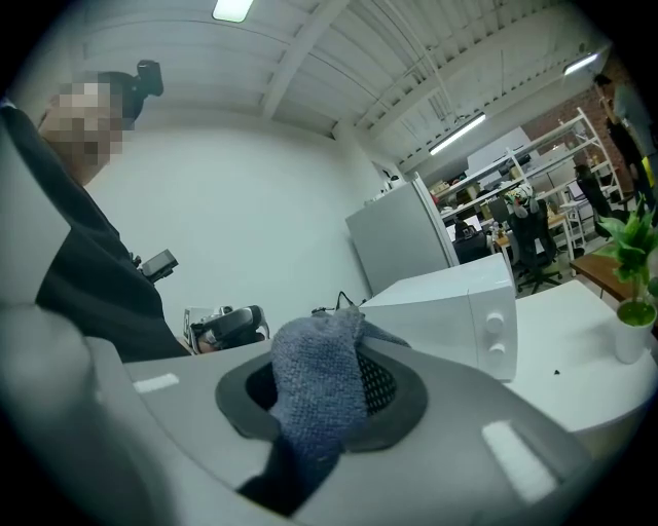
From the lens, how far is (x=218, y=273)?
2.044 feet

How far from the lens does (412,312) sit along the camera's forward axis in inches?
14.27

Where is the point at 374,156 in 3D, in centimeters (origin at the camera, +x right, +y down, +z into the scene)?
(52.8, -120.3, 157.2)

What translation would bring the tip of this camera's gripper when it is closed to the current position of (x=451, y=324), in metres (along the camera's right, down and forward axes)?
(0.283, 0.091, 0.176)

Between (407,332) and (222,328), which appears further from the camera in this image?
(407,332)

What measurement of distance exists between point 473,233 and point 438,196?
121.6 cm

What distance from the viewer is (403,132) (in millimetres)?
1938

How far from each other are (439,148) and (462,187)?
2.981 ft

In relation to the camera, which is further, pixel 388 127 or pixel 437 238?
pixel 388 127

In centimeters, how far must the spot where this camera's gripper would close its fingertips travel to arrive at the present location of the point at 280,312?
70.7

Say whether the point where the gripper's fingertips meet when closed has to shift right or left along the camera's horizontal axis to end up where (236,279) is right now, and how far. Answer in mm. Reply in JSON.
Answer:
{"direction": "left", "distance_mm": 425}

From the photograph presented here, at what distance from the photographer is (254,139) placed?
0.950 m

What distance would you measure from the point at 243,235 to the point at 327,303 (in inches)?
23.87

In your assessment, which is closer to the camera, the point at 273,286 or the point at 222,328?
the point at 222,328

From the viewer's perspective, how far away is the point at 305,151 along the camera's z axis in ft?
4.081

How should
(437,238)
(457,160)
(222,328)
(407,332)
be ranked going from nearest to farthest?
1. (222,328)
2. (407,332)
3. (437,238)
4. (457,160)

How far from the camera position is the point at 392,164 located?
1.878 metres

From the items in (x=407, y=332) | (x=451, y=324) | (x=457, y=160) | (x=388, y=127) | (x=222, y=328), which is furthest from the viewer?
(x=457, y=160)

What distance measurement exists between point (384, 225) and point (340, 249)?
36.1 cm

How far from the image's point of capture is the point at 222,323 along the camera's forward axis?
0.610ft

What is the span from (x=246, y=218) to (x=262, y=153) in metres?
0.582

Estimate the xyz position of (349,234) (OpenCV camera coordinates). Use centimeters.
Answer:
(15.9, -20.4, 122.3)

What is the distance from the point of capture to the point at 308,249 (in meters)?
0.960

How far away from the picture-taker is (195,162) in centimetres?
65.8

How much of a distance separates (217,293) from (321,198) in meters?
0.948

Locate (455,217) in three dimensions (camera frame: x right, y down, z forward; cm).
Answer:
(242.9, -82.6, 244.5)

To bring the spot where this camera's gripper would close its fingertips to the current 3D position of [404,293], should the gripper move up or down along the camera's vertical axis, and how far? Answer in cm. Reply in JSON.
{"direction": "down", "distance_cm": 5.5}
